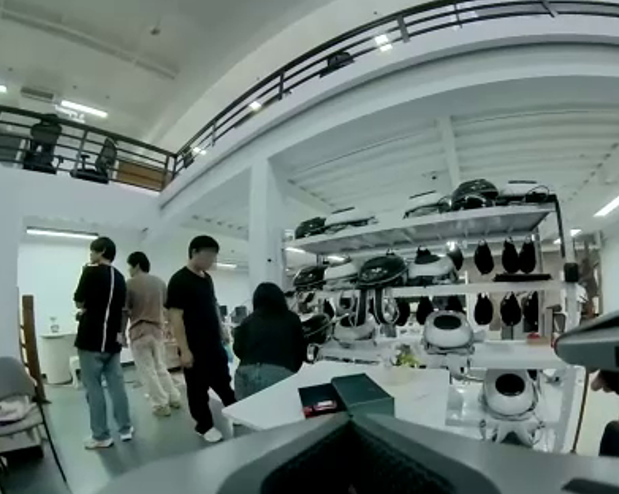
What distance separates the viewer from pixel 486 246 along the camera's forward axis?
158.3cm

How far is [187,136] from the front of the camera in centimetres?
492.8

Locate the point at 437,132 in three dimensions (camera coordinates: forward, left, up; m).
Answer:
(2.016, -1.159, 1.132)

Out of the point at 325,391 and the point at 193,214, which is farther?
the point at 193,214

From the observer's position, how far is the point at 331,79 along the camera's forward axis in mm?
1756

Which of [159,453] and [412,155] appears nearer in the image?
[159,453]

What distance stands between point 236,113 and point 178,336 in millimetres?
2859

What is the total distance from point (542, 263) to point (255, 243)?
2.307 metres

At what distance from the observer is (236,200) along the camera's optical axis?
356.4 centimetres

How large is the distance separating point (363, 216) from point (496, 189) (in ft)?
3.031

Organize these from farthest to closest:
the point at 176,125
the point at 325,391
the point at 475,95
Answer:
the point at 176,125 > the point at 475,95 > the point at 325,391

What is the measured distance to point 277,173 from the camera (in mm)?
2259

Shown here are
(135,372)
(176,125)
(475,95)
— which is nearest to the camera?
(475,95)

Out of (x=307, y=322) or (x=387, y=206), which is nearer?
(x=307, y=322)

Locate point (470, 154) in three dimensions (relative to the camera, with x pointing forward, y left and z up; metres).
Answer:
(2.232, -1.696, 1.082)

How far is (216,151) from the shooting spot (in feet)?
8.695

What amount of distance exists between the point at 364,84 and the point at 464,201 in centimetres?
116.1

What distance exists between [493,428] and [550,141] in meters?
2.722

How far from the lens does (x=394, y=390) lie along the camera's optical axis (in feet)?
2.546

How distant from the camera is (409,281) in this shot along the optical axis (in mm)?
1429

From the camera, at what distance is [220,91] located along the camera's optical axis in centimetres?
410.5

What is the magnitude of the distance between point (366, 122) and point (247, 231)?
368.6 centimetres

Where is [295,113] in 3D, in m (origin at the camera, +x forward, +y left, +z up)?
(2.021, 0.144, 1.161)
